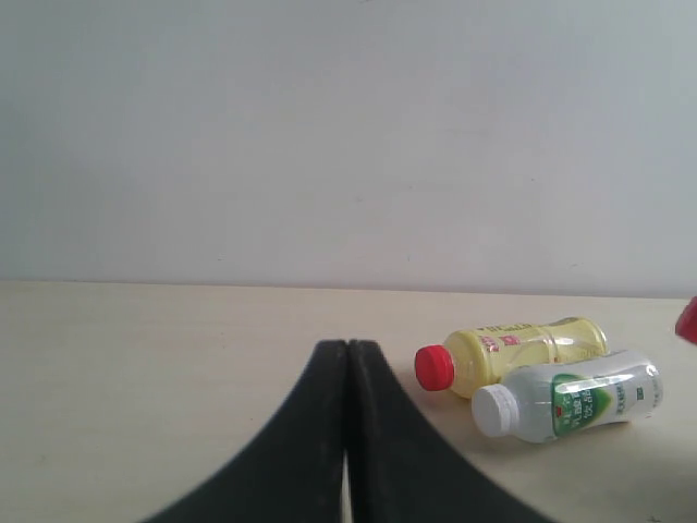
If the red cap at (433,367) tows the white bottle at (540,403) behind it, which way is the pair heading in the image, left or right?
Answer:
Left.
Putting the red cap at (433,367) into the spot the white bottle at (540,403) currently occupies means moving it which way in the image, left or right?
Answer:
Right.
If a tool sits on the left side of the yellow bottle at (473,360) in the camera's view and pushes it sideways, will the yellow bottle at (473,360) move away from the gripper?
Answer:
Yes.
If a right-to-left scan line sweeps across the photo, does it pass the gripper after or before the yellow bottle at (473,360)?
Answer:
After.
